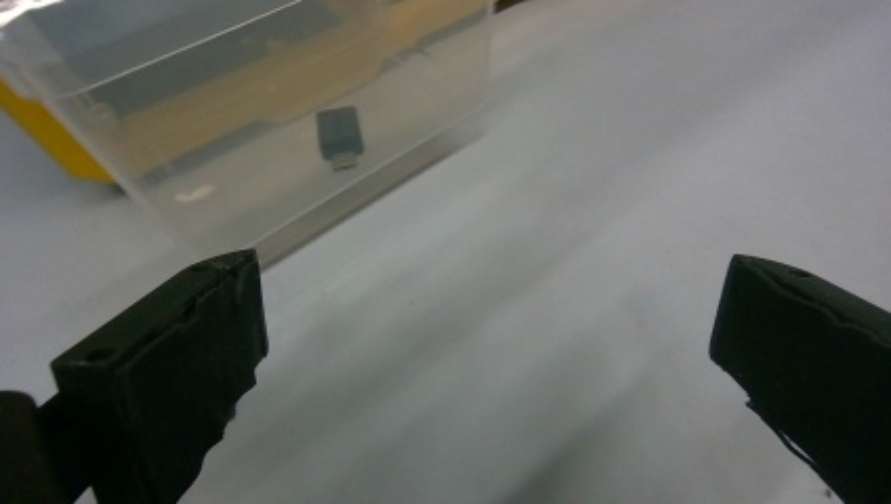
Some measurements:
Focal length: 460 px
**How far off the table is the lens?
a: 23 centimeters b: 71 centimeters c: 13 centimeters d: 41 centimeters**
c

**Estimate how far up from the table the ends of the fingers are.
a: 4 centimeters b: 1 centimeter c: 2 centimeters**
a

